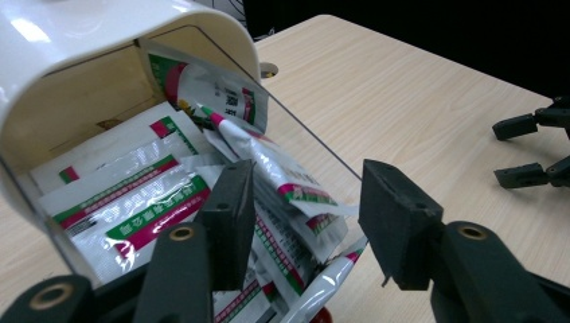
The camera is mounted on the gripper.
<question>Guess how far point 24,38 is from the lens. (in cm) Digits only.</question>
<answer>11.2</answer>
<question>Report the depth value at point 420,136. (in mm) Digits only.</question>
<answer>379</answer>
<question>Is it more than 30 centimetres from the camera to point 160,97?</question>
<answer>No.</answer>
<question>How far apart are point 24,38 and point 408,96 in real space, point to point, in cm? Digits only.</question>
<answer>43.5</answer>
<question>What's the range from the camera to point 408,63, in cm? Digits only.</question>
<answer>49.7</answer>
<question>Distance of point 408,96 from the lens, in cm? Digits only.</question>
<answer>43.7</answer>
